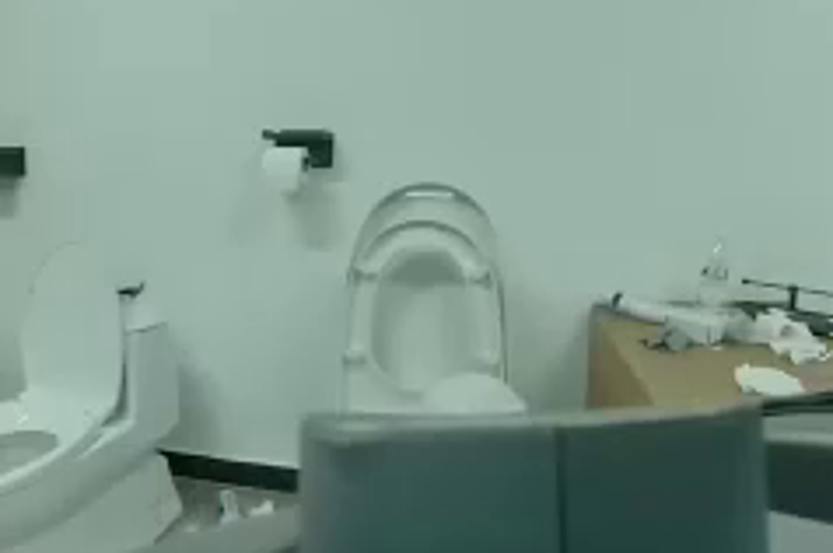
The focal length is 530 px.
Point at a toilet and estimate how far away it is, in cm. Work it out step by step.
Pixel: (421, 334)
Edges: (348, 297), (502, 297)
Size in pixels = 502 - 348 = 154 px
Physical size ≈ 34.3 cm
Depth = focal length * physical size / size in pixels = 530 * 34.3 / 154 = 118.0 cm
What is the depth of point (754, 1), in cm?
131.3
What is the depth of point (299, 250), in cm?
145.3
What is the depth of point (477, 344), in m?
1.144
